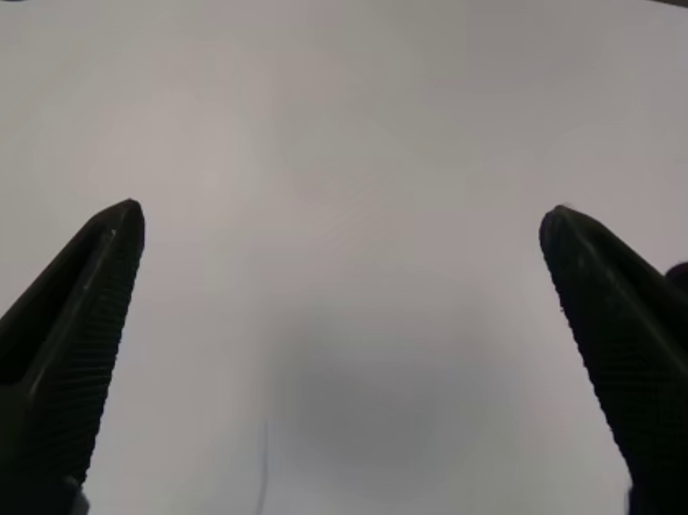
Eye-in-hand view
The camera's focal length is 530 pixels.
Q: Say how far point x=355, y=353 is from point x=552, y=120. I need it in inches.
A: 6.9 inches
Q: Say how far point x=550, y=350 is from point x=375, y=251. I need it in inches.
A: 4.5 inches
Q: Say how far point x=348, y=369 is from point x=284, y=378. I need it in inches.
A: 1.4 inches
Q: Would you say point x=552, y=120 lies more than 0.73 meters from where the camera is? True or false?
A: false
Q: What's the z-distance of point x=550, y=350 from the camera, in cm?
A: 31.4 centimeters
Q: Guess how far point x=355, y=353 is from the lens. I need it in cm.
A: 29.7 centimeters
